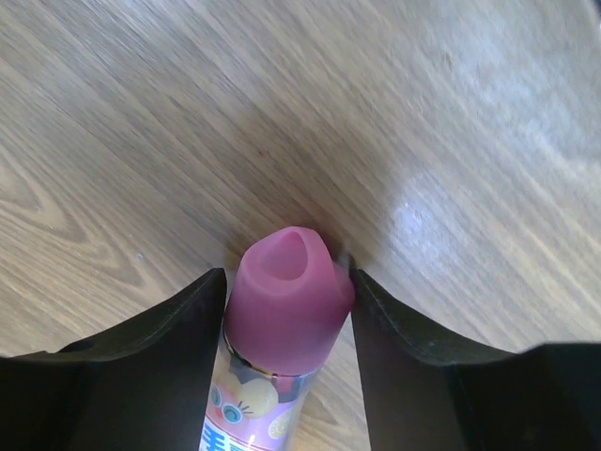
the smooth pink-capped marker near column 282, row 318 separation from fingertips: 3 centimetres
